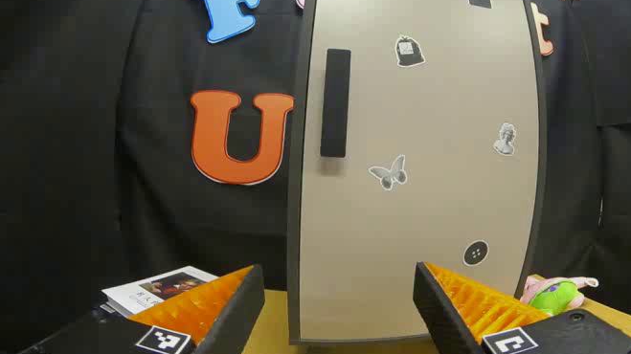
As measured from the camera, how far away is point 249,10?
2.622ft

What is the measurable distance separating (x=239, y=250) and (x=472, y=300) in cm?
77.8

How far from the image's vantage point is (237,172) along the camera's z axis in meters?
0.797

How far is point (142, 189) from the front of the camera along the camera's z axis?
810 millimetres

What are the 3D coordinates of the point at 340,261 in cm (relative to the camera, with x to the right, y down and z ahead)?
(3.0, 12.8, 39.1)

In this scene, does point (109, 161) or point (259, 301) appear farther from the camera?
point (109, 161)

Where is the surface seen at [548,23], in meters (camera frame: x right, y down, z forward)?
(0.908, -0.651, 0.793)

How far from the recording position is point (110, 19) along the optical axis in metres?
0.630

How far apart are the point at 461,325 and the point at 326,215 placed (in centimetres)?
29.7

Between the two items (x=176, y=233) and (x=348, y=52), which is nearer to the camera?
(x=348, y=52)

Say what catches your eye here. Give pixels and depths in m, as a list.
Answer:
- dark handle (334, 102): 0.360 m

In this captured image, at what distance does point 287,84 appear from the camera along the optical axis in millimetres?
797

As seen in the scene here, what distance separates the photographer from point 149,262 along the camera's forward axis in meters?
0.846

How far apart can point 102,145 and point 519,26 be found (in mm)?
1003

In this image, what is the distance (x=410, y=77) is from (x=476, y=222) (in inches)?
9.63

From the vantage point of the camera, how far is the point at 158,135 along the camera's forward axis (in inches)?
31.00

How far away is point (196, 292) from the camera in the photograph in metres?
0.124

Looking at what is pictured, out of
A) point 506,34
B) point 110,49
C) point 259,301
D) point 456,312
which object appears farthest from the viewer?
point 110,49
